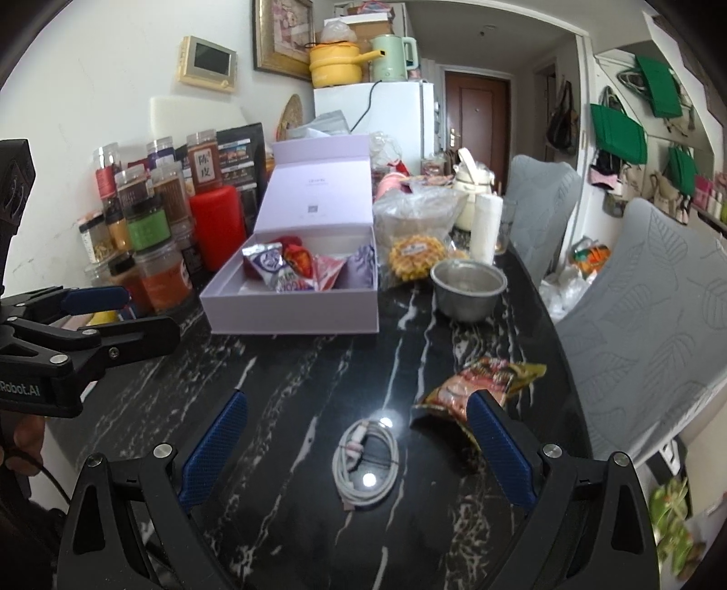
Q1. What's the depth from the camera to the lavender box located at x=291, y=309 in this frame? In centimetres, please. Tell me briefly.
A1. Roughly 31.5 cm from the viewpoint.

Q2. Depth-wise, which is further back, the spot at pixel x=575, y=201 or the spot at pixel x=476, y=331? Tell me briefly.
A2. Farther: the spot at pixel x=575, y=201

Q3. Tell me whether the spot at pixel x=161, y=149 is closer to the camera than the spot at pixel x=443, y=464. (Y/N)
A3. N

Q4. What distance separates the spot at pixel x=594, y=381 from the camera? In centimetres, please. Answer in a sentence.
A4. It's about 37.1 cm away.

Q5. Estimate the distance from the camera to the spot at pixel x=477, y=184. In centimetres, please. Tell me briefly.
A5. Somewhere near 52.4 cm.

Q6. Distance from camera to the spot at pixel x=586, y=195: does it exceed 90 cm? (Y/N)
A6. Y

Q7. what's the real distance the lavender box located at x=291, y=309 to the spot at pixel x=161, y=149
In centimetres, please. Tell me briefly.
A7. Roughly 42.3 cm.

